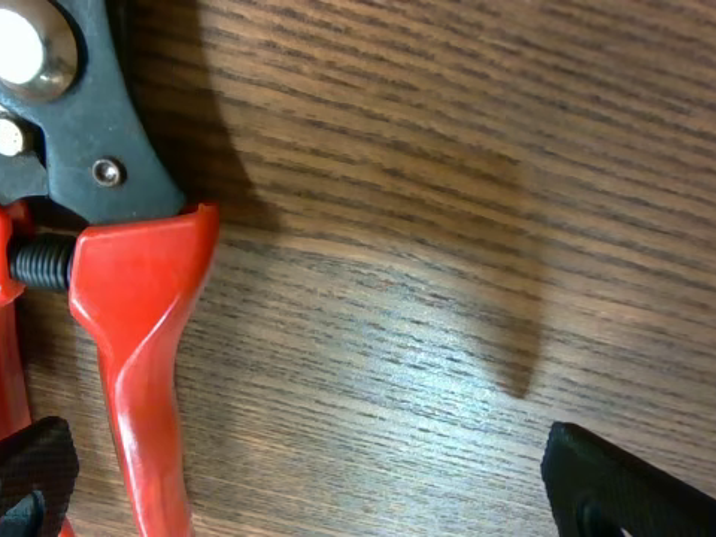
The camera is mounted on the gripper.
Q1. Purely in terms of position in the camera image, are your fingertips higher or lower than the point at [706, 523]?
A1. The fingertips are higher in the camera image.

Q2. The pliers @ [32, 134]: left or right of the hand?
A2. It's left for the pliers.

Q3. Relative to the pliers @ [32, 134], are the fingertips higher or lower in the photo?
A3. In the photo, the fingertips appear lower than the pliers @ [32, 134].

